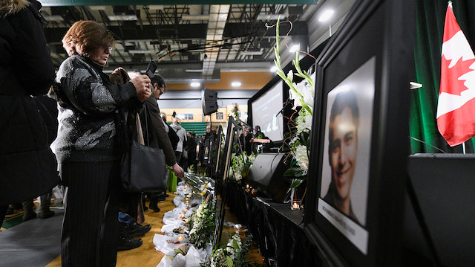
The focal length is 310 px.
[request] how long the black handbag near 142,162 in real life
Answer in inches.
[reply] About 21.0 in.
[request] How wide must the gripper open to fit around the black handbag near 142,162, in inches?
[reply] The black handbag near 142,162: about 10.7 in.
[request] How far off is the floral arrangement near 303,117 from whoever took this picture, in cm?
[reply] The camera is 168.0 cm from the floral arrangement near 303,117.
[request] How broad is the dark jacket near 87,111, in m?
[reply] Something like 0.460 m.
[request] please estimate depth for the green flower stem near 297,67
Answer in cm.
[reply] That's 166.0 cm.
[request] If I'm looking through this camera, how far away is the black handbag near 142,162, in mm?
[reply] About 1918 mm from the camera.
